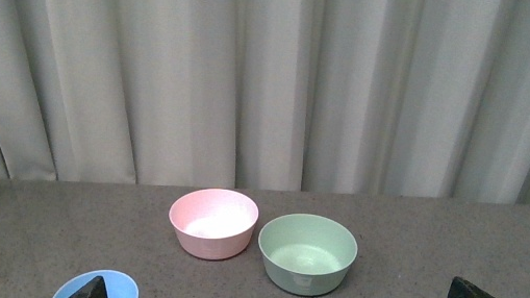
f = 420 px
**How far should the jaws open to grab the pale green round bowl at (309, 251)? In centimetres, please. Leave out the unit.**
11.5

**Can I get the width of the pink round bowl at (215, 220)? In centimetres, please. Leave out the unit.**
11.4

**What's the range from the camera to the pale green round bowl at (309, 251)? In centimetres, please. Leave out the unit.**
55.2

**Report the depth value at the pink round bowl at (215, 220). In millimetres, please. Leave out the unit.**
612

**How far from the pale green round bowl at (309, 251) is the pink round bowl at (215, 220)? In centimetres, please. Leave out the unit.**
14.7

